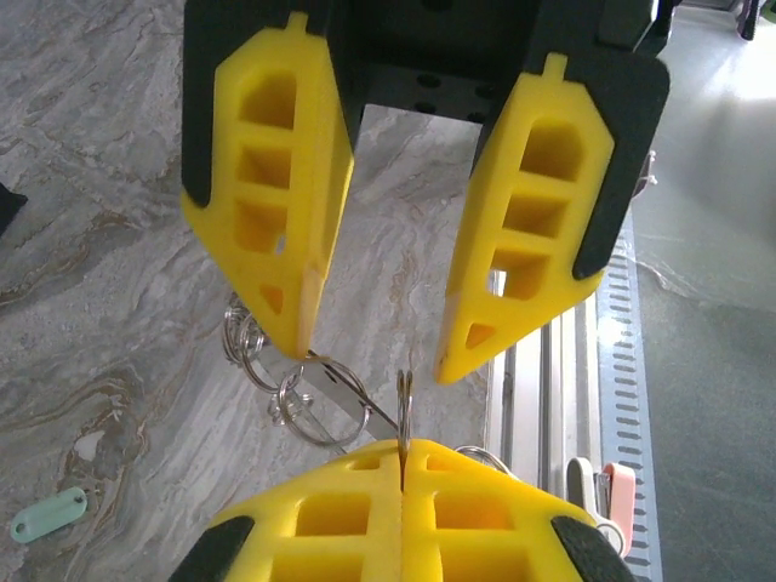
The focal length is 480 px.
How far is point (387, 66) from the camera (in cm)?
11.9
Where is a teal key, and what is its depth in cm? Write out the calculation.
Position in the image: (61, 509)
Endpoints: (42, 501), (55, 530)
Size in pixels = √((55 − 42)² + (530 − 501)²) = 32 px
True size ≈ 2.2 cm
Distance = focal length × true size ÷ size in pixels = 480 × 2.2 ÷ 32 = 33.0 cm
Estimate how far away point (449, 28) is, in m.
0.104
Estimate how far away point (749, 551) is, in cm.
33.9
